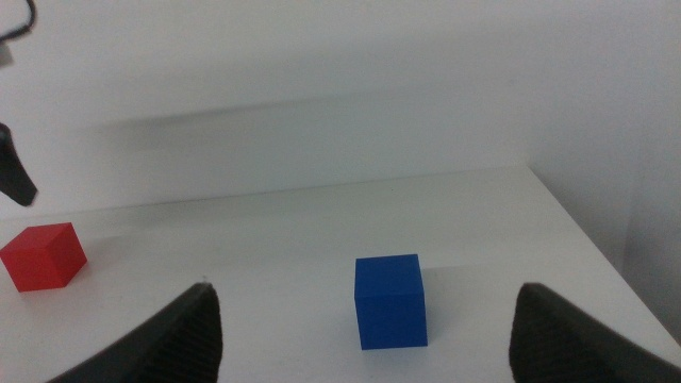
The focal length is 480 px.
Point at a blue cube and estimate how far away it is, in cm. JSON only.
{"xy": [391, 301], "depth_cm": 33.9}
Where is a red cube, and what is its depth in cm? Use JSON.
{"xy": [43, 255], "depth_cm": 48.8}
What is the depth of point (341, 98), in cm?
62.0
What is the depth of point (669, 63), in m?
0.56
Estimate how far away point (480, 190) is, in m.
0.59
